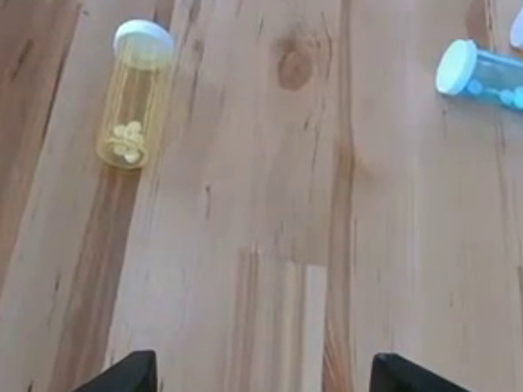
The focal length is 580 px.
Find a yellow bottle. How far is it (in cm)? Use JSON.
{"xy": [133, 92], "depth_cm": 27.0}
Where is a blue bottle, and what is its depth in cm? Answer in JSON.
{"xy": [502, 77], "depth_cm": 29.3}
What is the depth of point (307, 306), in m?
0.248
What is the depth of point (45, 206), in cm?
24.3
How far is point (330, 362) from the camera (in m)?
0.241
